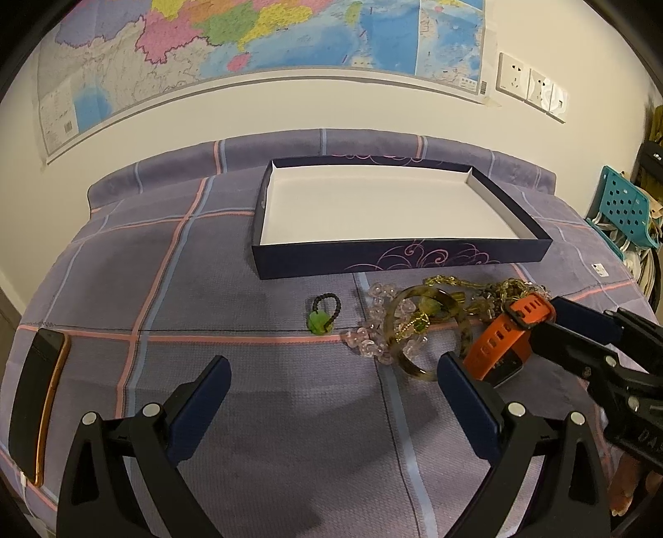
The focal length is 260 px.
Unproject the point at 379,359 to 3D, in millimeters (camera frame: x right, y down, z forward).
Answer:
(28, 44, 146)

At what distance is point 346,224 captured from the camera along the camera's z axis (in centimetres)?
23.7

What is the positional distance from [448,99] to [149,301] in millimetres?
520

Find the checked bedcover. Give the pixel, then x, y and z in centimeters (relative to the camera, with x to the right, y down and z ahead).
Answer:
(248, 433), at (-4.4, 7.8, 11.2)

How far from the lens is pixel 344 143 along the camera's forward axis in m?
0.362

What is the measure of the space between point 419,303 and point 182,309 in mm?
170

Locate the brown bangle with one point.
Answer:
[414, 299]

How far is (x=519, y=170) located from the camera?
40.5cm

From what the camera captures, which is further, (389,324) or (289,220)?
(289,220)

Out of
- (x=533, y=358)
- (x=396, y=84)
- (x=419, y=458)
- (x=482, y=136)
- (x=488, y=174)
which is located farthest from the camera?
(x=488, y=174)

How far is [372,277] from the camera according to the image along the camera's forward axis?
19.4 cm

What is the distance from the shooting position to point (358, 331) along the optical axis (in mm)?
159

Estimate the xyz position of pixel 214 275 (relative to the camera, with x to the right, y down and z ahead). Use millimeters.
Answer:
(-95, -9, 189)

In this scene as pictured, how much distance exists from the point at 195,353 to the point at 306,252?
10.1 cm

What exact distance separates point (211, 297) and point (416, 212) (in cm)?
22.1

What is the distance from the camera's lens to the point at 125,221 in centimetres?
24.7

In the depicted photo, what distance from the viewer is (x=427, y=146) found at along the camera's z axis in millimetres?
372

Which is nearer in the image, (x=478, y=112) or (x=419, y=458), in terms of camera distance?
(x=419, y=458)

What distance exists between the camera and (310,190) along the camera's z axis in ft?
0.936
